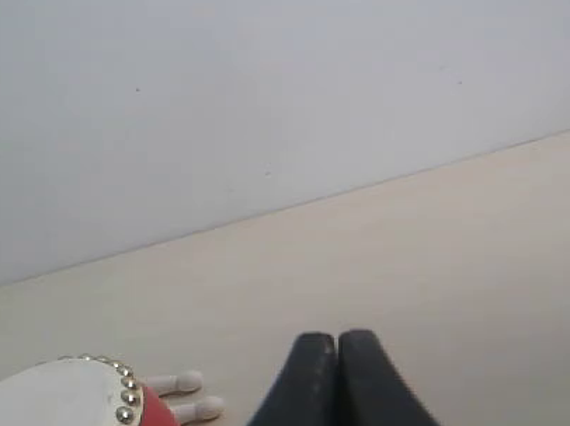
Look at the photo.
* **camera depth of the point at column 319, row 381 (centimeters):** 9.8
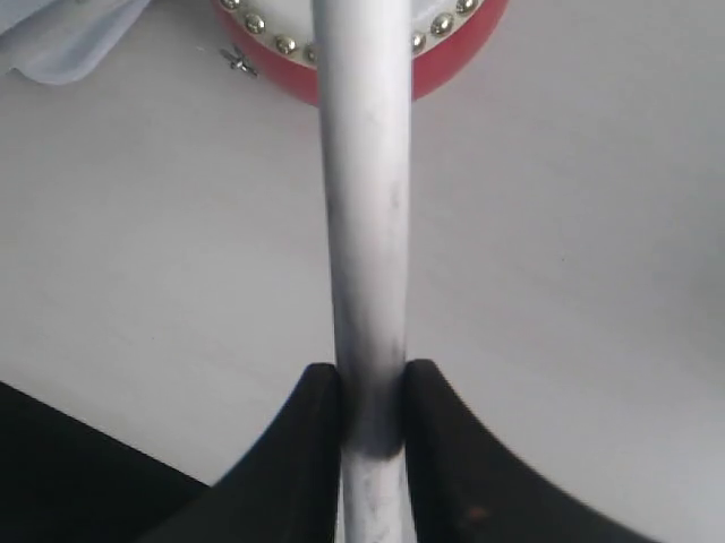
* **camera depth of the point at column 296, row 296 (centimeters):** 32.7
